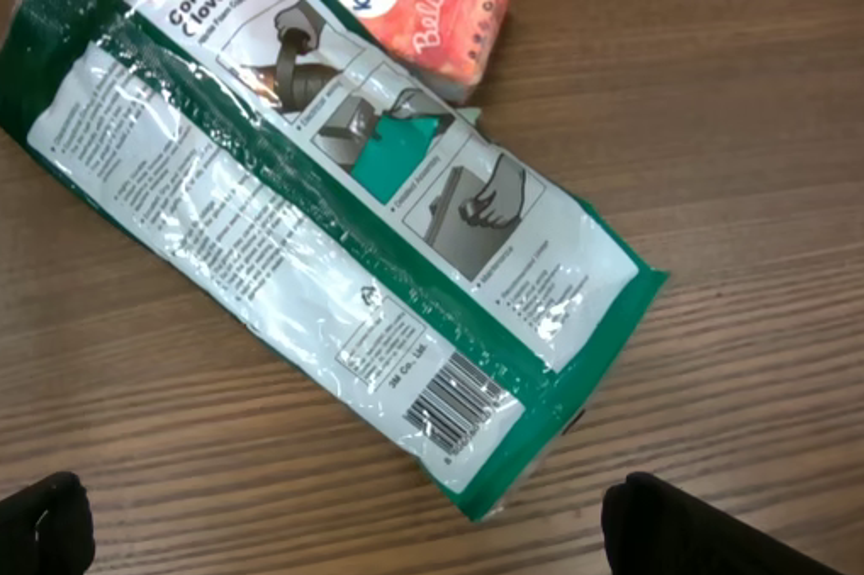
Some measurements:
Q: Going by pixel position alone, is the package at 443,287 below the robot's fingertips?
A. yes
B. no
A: B.
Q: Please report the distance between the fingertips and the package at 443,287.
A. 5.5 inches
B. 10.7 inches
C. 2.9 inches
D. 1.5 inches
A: A.
